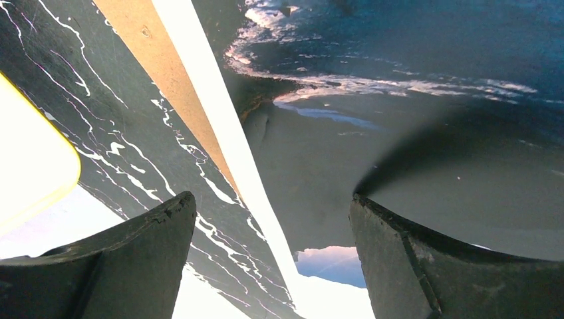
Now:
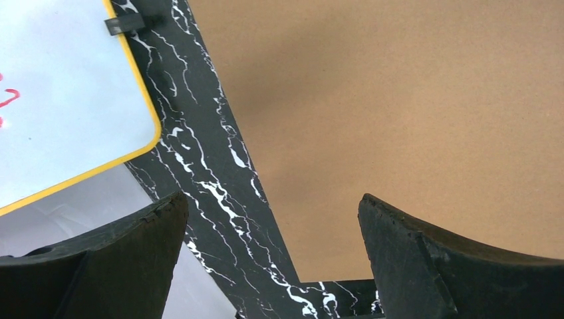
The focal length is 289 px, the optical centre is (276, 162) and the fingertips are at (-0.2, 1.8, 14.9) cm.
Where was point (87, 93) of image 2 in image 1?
out of view
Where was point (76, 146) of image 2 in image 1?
out of view
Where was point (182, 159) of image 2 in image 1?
[141, 184]
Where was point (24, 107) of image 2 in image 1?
out of view
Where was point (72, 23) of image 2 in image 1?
out of view
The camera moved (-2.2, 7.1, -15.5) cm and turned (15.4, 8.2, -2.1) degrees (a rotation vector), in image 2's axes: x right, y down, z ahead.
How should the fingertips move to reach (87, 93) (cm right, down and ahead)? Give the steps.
Match in image 1: out of view, so can't triangulate
Depth by eye ≈ 25.7 cm
Right of the camera ≈ -17.1 cm
Down from the camera ≈ -6.2 cm
From the fingertips = (right, down, depth) − fingertips = (-17.1, -6.2, 25.7) − (-0.2, 1.8, 14.9) = (-16.9, -8.0, 10.8) cm
Between the fingers? no
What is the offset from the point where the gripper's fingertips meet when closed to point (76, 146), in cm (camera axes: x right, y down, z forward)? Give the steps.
Match in image 1: out of view, so can't triangulate
Depth by eye ≈ 25.9 cm
Right of the camera ≈ -18.3 cm
Down from the camera ≈ -1.4 cm
From the fingertips = (right, down, depth) − fingertips = (-18.3, -1.4, 25.9) − (-0.2, 1.8, 14.9) = (-18.1, -3.2, 11.0) cm
Between the fingers? no
